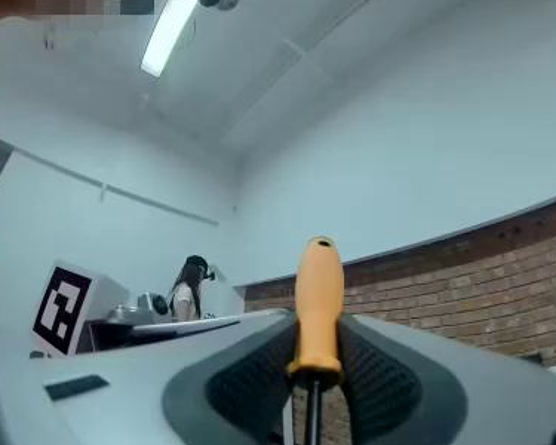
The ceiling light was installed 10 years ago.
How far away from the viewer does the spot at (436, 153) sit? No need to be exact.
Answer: 1.0 metres.
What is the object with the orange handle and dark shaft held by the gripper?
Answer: A screwdriver
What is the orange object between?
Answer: The two dark gripper fingers
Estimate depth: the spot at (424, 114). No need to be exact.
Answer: Approximately 1.1 metres.
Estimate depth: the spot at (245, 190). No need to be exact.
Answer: 2.8 metres, roughly.
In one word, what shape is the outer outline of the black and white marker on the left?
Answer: Square
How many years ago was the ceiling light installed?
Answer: The ceiling light was installed 10 years ago.
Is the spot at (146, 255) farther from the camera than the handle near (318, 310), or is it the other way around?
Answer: the spot at (146, 255)
